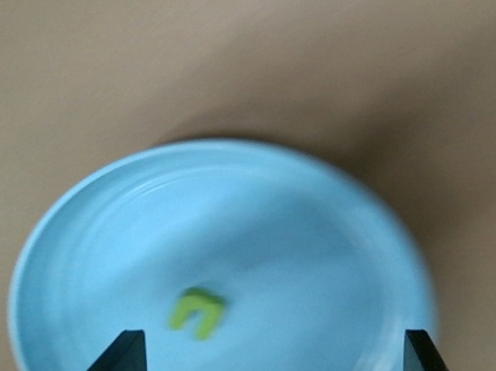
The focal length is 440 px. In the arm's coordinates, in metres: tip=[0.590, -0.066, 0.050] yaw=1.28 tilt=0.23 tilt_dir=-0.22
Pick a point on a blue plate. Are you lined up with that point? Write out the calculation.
Blue plate: at (273, 284)
Where the gripper would land: (280, 268)
Error right in the picture ~ -0.003 m
Error up in the picture ~ -0.009 m
Picture right, in the arm's axes = (cos(yaw), sin(yaw)) = (cos(1.28), sin(1.28)) = (0.287, 0.958)
Picture up, in the arm's axes = (-sin(yaw), cos(yaw)) = (-0.958, 0.287)
Move = error right * picture right + error up * picture up = -0.003 * (0.287, 0.958) + (-0.009) * (-0.958, 0.287) = (0.008, -0.005) m
Goal = tip + move = (0.590, -0.066) + (0.008, -0.005) = (0.598, -0.071) m
Length of the move = sqrt(0.008**2 + (-0.005)**2) = 0.009 m
Lined up (within 0.02 m)? 0.009 < 0.02, so yes
